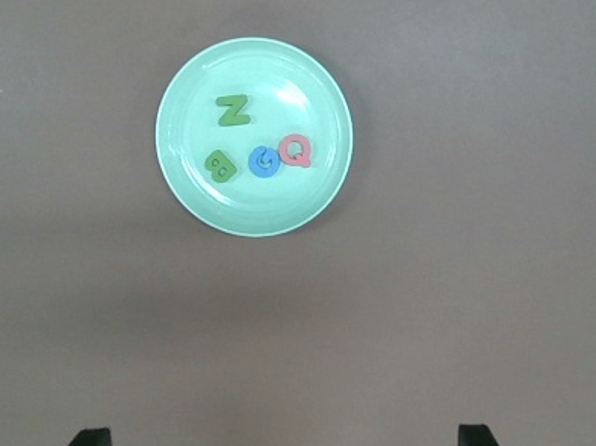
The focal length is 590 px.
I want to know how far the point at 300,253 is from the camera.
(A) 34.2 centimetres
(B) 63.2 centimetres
(B)
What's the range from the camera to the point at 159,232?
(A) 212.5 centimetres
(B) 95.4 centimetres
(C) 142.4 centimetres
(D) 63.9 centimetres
(D)
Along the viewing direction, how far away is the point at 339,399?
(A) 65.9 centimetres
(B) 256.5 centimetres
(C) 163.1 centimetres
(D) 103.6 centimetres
(A)
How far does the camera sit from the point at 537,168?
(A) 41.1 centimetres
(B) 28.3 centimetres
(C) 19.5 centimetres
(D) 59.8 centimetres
(D)
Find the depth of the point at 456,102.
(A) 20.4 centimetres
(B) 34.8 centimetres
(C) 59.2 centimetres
(C)
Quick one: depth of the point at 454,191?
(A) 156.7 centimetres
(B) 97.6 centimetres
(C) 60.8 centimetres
(C)
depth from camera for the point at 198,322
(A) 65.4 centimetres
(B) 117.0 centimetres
(A)
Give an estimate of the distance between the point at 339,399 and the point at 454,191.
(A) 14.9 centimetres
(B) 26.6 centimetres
(B)
